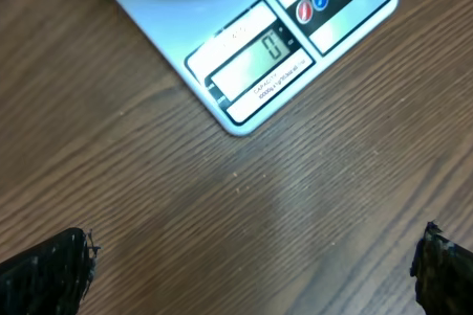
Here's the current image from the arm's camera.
the move, not forward, that aims the claw at the scale at pixel 251,18? Give it in centimetres. A rough figure will do.
Answer: left 0; up 4
The scale at pixel 251,18: how far in front of the fingers, along the direction the hand points? Give it in centimetres. A rough figure will do. Just the number.
Answer: 16
